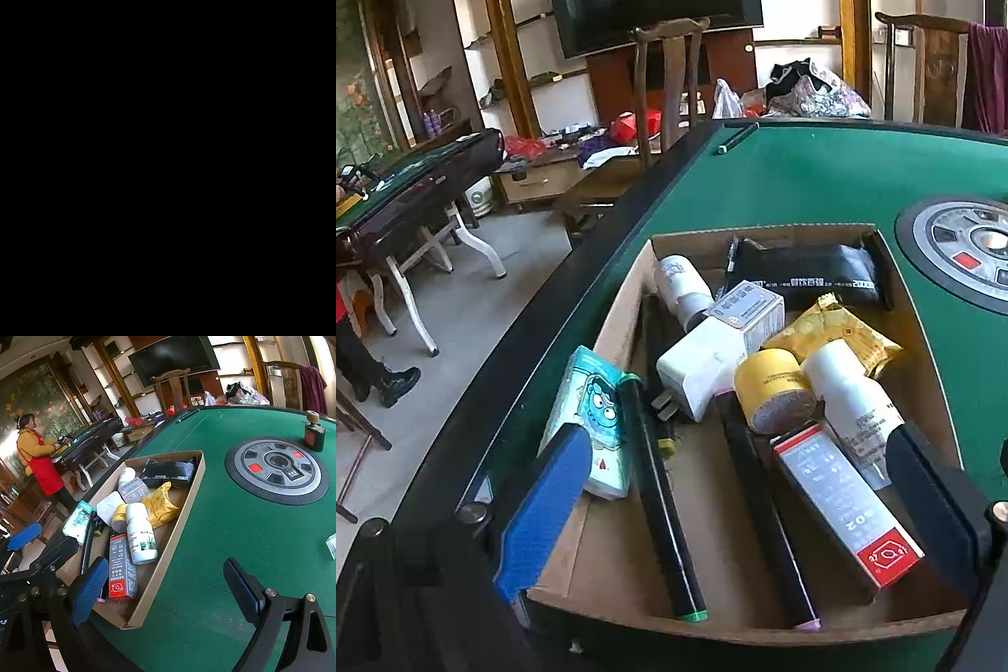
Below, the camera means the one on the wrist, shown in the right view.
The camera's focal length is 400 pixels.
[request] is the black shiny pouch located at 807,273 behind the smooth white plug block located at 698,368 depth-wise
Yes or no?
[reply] yes
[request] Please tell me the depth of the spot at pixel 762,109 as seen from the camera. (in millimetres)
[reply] The camera is 1816 mm from the spot at pixel 762,109.
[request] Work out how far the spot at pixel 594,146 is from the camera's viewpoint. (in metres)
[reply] The depth is 2.188 m.
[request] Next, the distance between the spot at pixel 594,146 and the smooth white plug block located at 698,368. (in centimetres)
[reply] 231.9 cm or so.
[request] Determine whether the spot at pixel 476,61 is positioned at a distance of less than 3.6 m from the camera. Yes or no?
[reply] yes
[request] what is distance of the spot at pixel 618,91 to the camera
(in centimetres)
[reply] It's 225.2 cm away.
